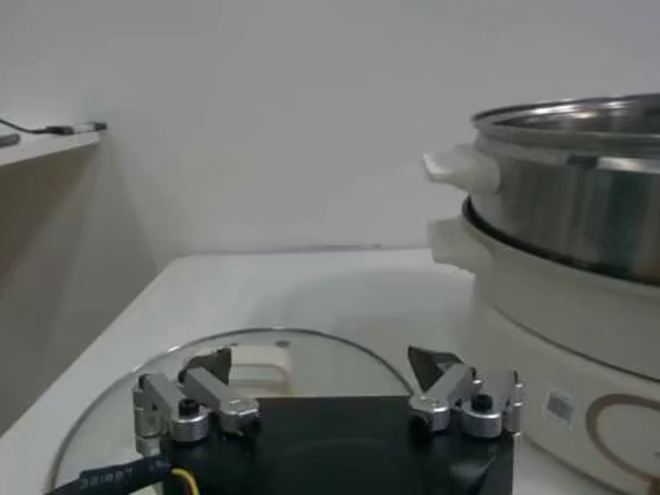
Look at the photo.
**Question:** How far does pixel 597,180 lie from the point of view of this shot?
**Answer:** 23.1 cm.

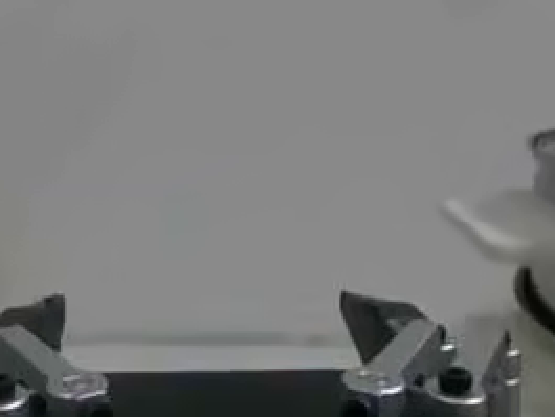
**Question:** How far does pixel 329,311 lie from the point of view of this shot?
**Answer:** 66.1 cm.

